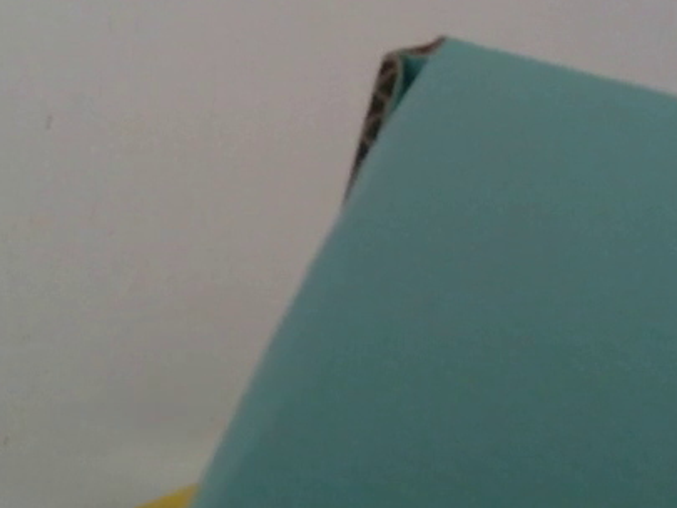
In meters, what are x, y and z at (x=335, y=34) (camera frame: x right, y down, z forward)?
(-0.001, -0.056, 0.164)

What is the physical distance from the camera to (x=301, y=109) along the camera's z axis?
15.9 cm

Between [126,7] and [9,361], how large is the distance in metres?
0.083

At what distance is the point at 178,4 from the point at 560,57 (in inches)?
4.09

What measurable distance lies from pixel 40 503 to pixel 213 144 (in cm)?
8.2

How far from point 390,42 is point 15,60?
0.291ft

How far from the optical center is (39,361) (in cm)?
13.8

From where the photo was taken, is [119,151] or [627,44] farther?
[627,44]

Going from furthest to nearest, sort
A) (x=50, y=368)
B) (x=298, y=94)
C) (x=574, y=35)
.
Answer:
(x=574, y=35), (x=298, y=94), (x=50, y=368)

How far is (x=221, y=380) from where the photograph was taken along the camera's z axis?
14.5cm

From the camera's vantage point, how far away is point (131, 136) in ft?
0.490

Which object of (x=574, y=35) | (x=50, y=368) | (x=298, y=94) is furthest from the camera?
(x=574, y=35)

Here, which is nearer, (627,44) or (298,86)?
(298,86)

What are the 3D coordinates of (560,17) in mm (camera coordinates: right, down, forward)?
(64, -68, 181)

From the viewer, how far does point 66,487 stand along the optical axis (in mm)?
136

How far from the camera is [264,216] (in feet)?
0.502

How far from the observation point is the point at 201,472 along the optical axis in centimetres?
14.2

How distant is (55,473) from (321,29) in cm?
11.7

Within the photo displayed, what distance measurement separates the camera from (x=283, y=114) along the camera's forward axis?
15.8cm

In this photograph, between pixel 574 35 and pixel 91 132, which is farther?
pixel 574 35

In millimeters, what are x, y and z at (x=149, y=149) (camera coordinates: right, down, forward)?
(-43, -24, 150)

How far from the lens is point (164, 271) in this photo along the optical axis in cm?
14.6
